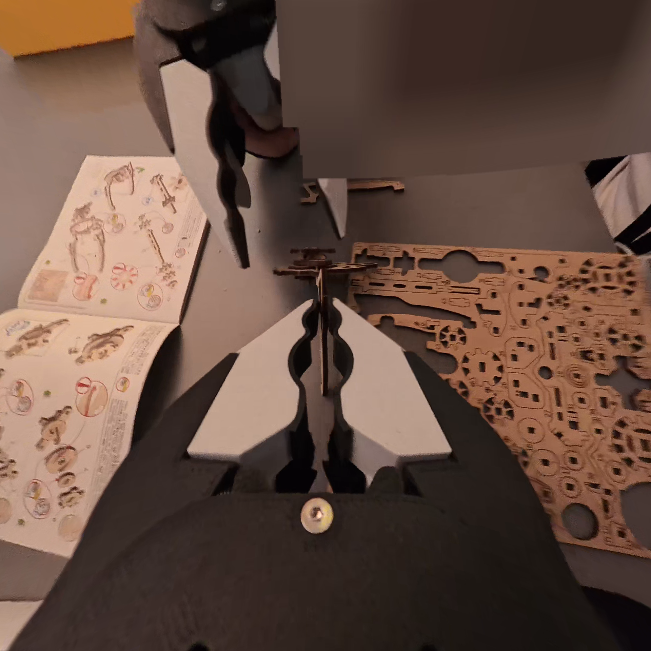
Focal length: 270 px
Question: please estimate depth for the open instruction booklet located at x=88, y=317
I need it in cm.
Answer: 20.7cm

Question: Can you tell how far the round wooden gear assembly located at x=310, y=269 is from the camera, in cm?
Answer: 15.7cm

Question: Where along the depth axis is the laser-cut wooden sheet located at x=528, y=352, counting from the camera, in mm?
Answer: 163mm

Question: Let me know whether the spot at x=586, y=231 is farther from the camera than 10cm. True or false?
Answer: true

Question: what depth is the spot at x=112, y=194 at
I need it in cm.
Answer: 24.2cm

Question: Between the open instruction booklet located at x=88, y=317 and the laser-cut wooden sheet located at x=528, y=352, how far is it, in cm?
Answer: 30.5cm

